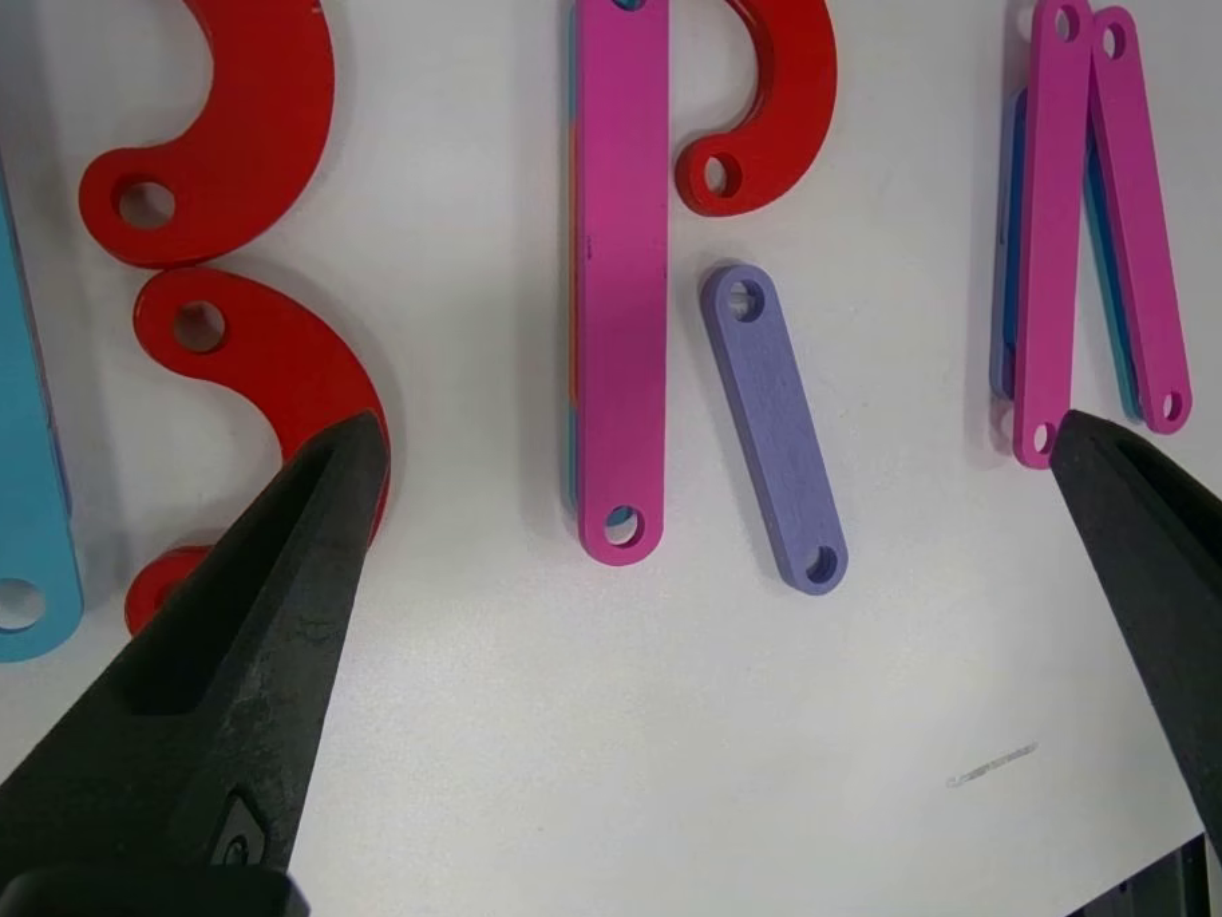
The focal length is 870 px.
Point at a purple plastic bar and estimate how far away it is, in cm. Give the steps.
Location: (740, 299)
Endpoints: (729, 267), (824, 592)
Size in the image = √((824 − 729)² + (592 − 267)²) = 339 px
True size ≈ 8.6 cm
Distance from the camera = focal length × true size ÷ size in the image = 870 × 8.6 ÷ 339 = 22.1 cm
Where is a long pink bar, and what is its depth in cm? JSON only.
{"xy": [1056, 135], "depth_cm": 23.6}
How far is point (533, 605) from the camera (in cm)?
19.8
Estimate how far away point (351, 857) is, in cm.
18.7
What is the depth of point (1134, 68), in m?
0.246
